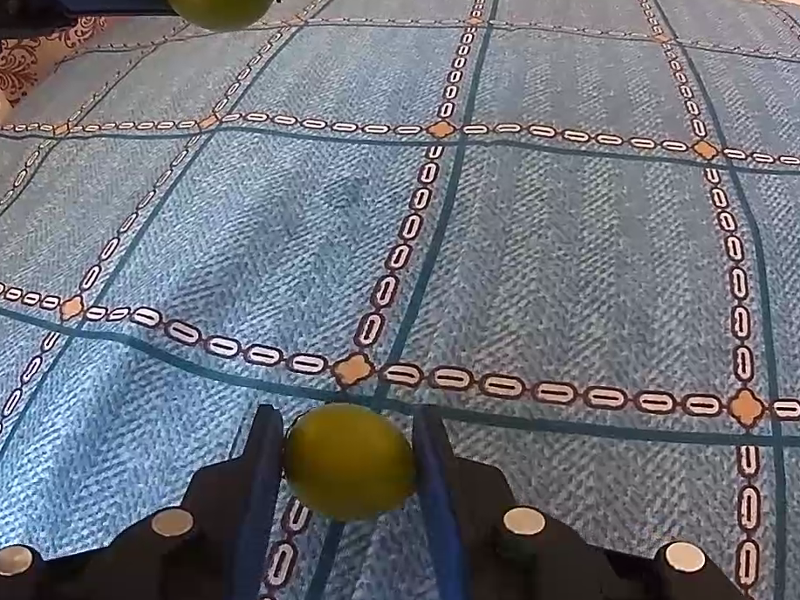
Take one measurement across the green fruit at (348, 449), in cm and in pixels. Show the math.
Actual span ≈ 2.7 cm
Edges: (348, 403), (348, 520)
Span in pixels = 520 - 403 = 117 px
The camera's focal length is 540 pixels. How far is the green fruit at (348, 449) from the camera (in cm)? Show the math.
Depth = focal length × actual span / span in pixels = 540 × 2.7 / 117 = 12.5 cm
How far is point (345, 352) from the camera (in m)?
0.174
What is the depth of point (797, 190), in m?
0.167
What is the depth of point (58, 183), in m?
0.278
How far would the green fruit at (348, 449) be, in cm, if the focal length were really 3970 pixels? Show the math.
Depth = focal length × actual span / span in pixels = 3970 × 2.7 / 117 = 91.6 cm
